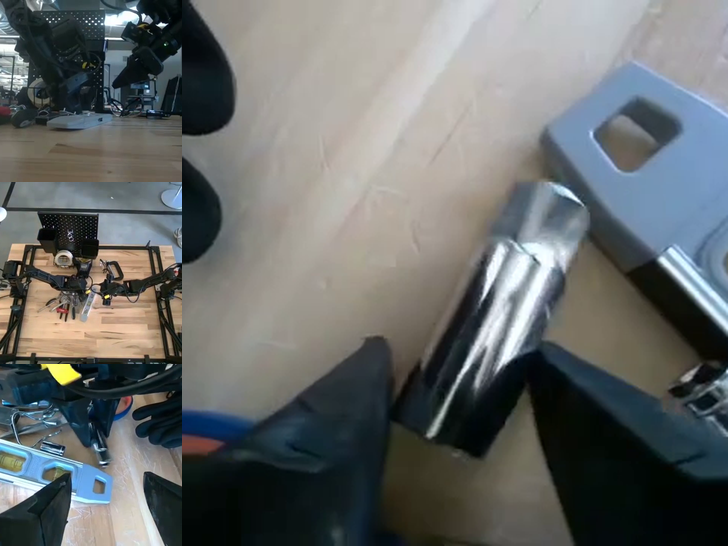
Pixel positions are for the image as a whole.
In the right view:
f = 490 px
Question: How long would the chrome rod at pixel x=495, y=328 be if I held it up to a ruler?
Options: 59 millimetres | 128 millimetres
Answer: 59 millimetres

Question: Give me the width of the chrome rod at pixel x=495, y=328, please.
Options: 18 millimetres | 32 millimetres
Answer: 18 millimetres

